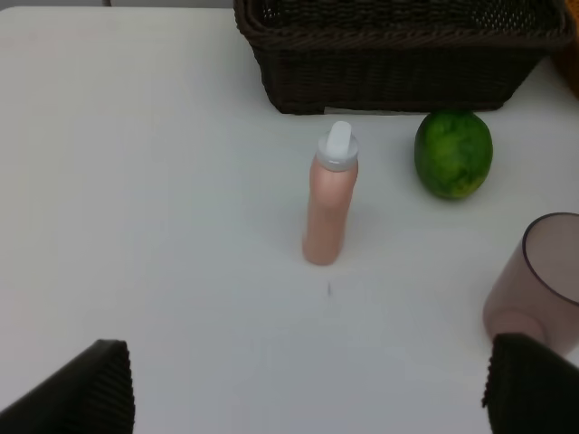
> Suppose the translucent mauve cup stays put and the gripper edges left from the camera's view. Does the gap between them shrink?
no
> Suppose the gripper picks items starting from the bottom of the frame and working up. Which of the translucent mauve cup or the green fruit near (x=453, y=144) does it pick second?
the green fruit
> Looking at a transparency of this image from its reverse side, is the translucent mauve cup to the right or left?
left
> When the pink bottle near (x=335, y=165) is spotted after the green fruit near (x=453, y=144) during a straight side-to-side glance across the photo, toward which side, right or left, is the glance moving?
left
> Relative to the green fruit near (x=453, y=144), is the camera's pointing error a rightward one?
no
